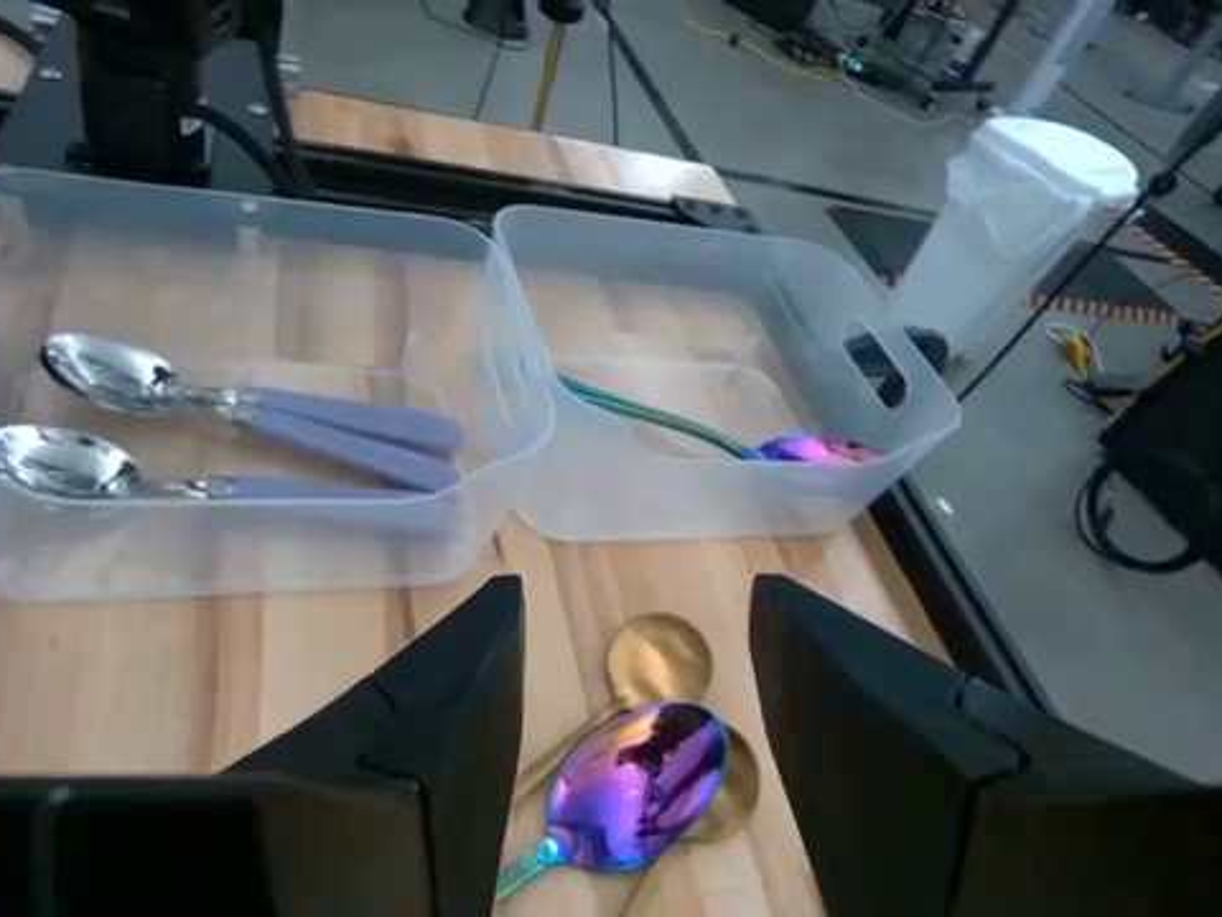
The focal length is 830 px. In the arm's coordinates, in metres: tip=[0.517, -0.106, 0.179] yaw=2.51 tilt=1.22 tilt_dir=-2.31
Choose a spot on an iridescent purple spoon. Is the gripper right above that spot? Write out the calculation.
Iridescent purple spoon: at (637, 780)
Spot straight below the gripper: below the picture
Error right in the picture ≈ 0.055 m
Error up in the picture ≈ 0.059 m
Picture right, in the arm's axes = (cos(yaw), sin(yaw)) = (cos(2.51), sin(2.51)) = (-0.807, 0.590)
Picture up, in the arm's axes = (-sin(yaw), cos(yaw)) = (-0.590, -0.807)
Move = error right × picture right + error up × picture up = 0.055 × (-0.807, 0.590) + 0.059 × (-0.590, -0.807) = (-0.079, -0.015) m
Goal = tip + move = (0.517, -0.106) + (-0.079, -0.015) = (0.438, -0.121) m
Length of the move = √((-0.079)² + (-0.015)²) = 0.080 m
Lined up (within 0.02 m)? 0.080 ≥ 0.02, so no
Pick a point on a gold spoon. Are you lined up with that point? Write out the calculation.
Gold spoon: at (658, 655)
Spot straight below the gripper: below the picture
Error right in the picture ≈ 0.069 m
Error up in the picture ≈ 0.114 m
Picture right, in the arm's axes = (cos(yaw), sin(yaw)) = (cos(2.51), sin(2.51)) = (-0.807, 0.590)
Picture up, in the arm's axes = (-sin(yaw), cos(yaw)) = (-0.590, -0.807)
Move = error right × picture right + error up × picture up = 0.069 × (-0.807, 0.590) + 0.114 × (-0.590, -0.807) = (-0.123, -0.051) m
Goal = tip + move = (0.517, -0.106) + (-0.123, -0.051) = (0.394, -0.157) m
Length of the move = √((-0.123)² + (-0.051)²) = 0.133 m
Lined up (within 0.02 m)? 0.133 ≥ 0.02, so no
